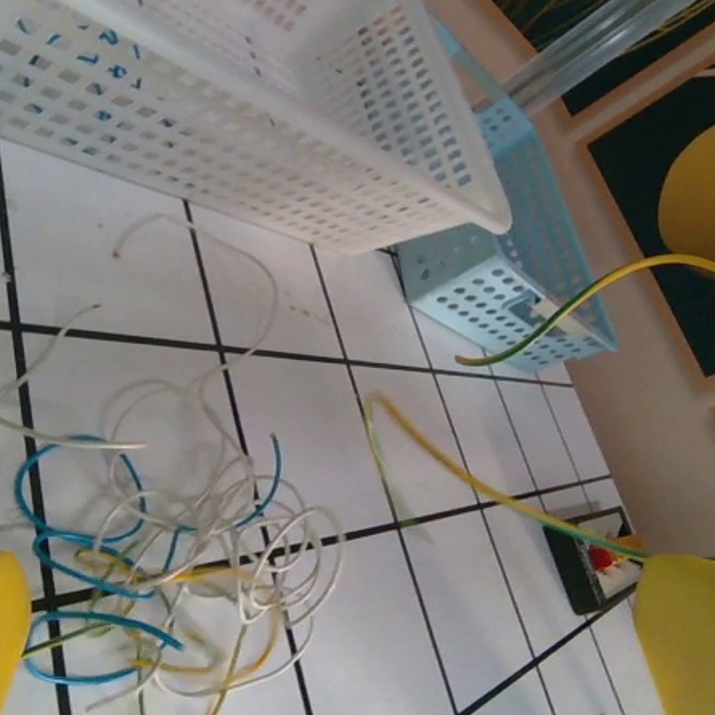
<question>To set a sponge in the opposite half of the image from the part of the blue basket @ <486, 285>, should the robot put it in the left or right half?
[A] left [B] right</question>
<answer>A</answer>
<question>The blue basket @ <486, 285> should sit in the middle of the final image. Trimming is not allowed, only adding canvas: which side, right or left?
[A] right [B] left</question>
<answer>A</answer>
